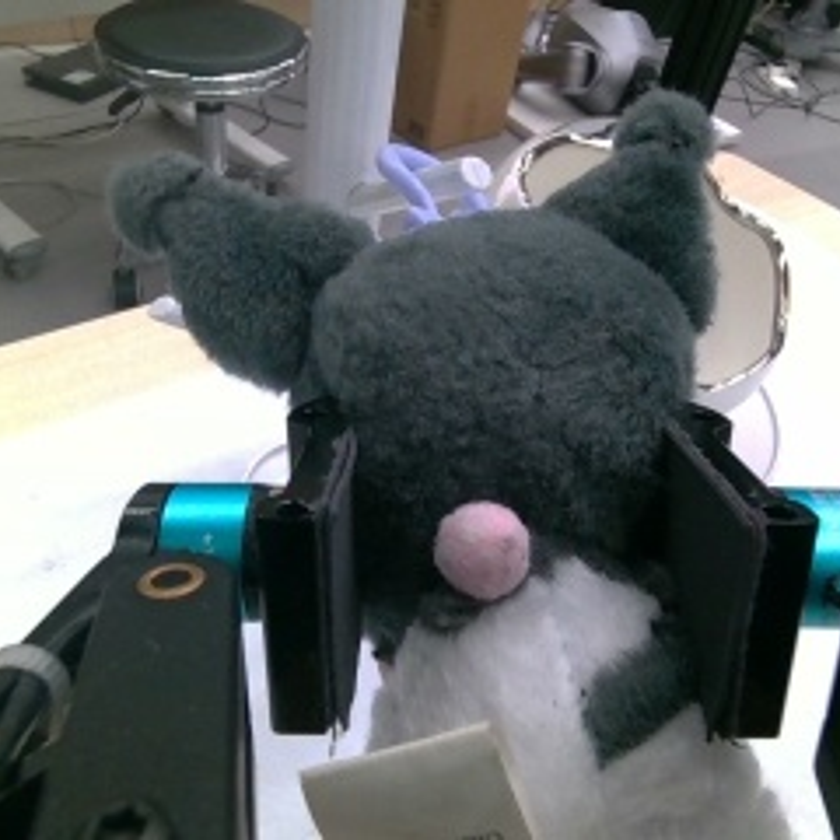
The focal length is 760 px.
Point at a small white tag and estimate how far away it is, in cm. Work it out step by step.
Location: (428, 789)
Edge pixels: (302, 782), (512, 782)
Size in pixels = 512 - 302 = 210 px
Physical size: about 1.8 cm
Distance from the camera = focal length * physical size / size in pixels = 760 * 1.8 / 210 = 6.5 cm
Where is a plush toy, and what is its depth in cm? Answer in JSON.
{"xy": [491, 334], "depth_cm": 8.6}
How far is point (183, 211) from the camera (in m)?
0.095
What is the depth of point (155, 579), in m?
0.071
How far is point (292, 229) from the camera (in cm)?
9.7
